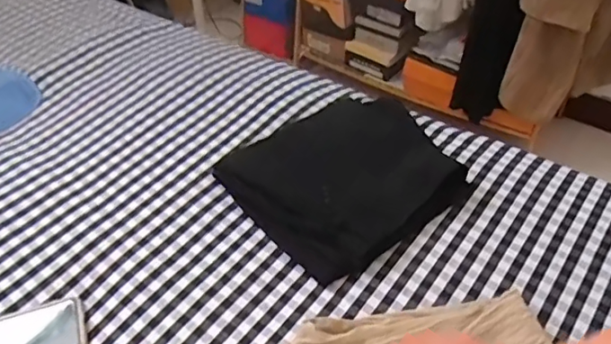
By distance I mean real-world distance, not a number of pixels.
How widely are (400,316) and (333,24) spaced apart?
1561 millimetres

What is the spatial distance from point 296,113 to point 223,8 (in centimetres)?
169.1

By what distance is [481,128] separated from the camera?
1.852 metres

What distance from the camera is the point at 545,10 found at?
4.901ft

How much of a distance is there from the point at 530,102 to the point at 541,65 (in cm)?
14.8

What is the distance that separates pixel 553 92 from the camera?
1.730m

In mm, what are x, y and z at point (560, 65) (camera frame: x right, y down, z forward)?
(770, -322, 1646)

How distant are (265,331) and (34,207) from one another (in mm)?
365

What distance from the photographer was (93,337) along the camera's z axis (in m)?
0.600

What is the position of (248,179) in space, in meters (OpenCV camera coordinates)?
(-0.074, 0.010, 0.704)

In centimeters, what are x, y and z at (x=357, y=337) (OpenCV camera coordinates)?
(5.4, 17.1, 56.6)

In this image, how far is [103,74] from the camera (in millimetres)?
958

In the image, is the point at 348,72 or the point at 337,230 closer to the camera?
the point at 337,230

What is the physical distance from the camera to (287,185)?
2.222ft

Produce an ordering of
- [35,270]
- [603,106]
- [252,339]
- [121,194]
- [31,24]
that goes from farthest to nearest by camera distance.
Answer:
1. [603,106]
2. [31,24]
3. [121,194]
4. [35,270]
5. [252,339]

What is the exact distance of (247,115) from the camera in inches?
33.84

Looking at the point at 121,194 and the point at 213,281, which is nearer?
the point at 213,281

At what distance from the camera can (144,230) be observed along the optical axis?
697 millimetres

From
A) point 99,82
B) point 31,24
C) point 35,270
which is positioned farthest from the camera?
point 31,24

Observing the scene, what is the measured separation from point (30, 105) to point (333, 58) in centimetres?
135.2

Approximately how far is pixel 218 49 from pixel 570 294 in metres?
0.703

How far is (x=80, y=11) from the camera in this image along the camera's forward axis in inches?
44.26

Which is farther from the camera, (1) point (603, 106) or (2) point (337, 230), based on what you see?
(1) point (603, 106)
